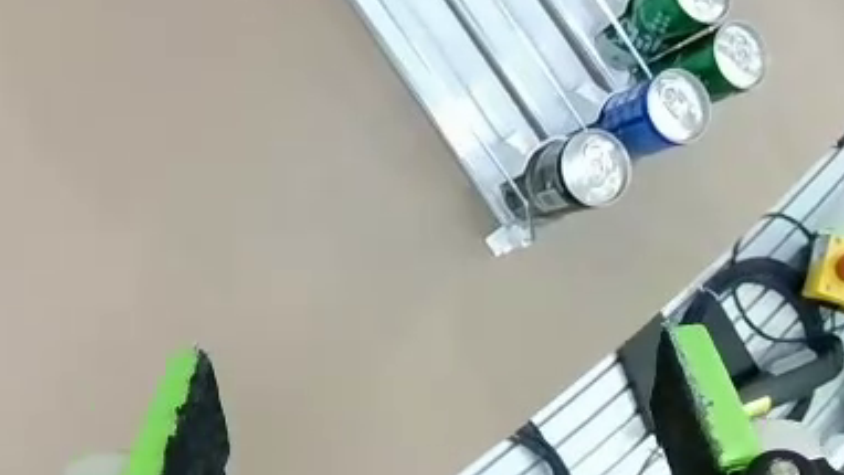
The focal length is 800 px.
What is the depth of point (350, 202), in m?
0.612
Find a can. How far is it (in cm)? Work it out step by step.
Location: (659, 115)
Endpoints: (640, 85), (673, 148)
Size in the image = sqrt((673 - 640)**2 + (148 - 85)**2) = 71 px
True size ~ 4.8 cm
Distance = focal length * true size / size in the image = 800 * 4.8 / 71 = 54.1 cm
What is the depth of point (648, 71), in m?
0.643
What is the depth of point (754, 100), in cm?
70.7
